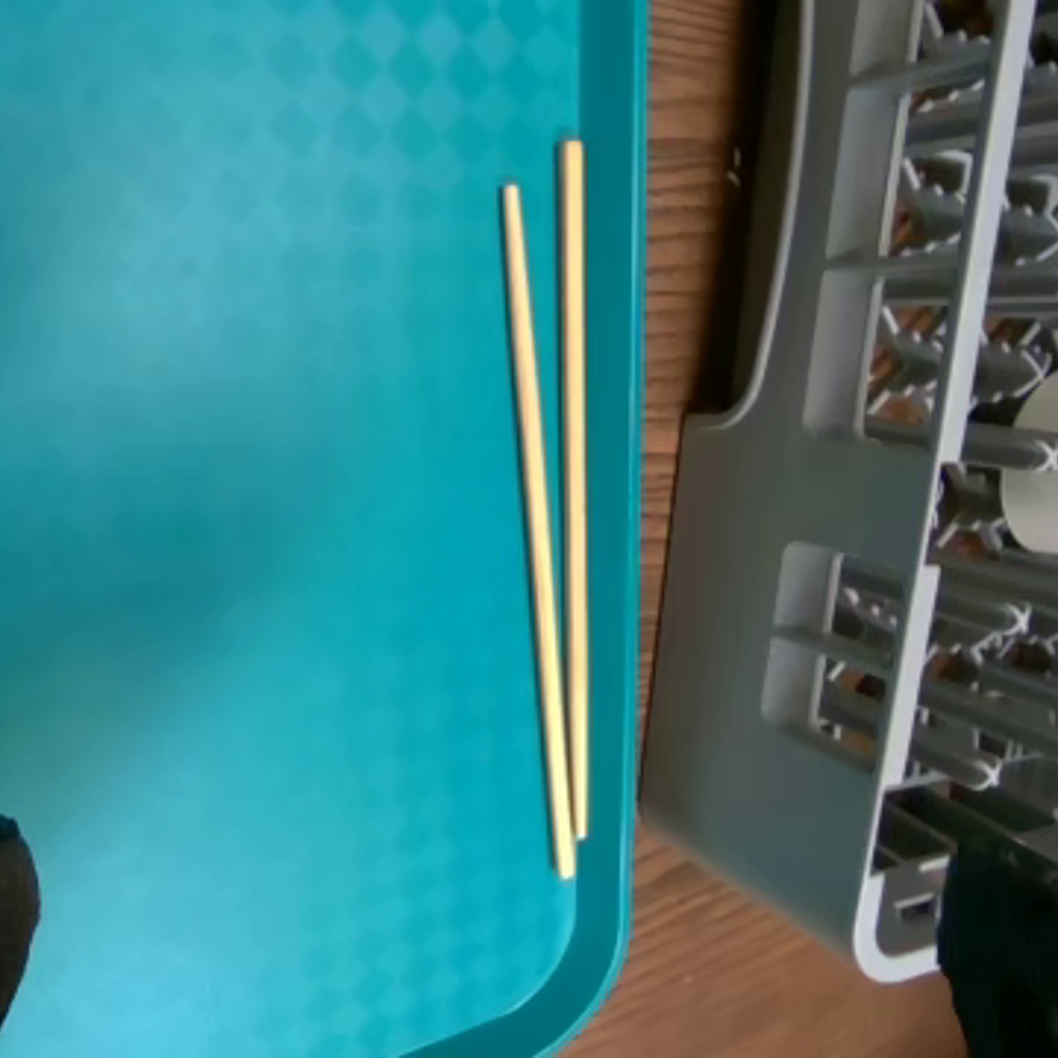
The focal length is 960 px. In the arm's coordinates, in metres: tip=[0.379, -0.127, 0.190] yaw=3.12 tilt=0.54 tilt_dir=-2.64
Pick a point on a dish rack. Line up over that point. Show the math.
Dish rack: at (1038, 210)
Going straight down, the gripper lands at: (165, 526)
Error right in the image ≈ 0.337 m
Error up in the image ≈ 0.107 m
Image right, in the arm's axes = (cos(yaw), sin(yaw)) = (cos(3.12), sin(3.12)) = (-1.000, 0.022)
Image up, in the arm's axes = (-sin(yaw), cos(yaw)) = (-0.022, -1.000)
Move = error right * image right + error up * image up = 0.337 * (-1.000, 0.022) + 0.107 * (-0.022, -1.000) = (-0.339, -0.100) m
Goal = tip + move = (0.379, -0.127) + (-0.339, -0.100) = (0.040, -0.227) m
Distance to move = sqrt((-0.339)^2 + (-0.100)^2) = 0.353 m
Already lined up (within 0.02 m)? 0.353 >= 0.02, so no
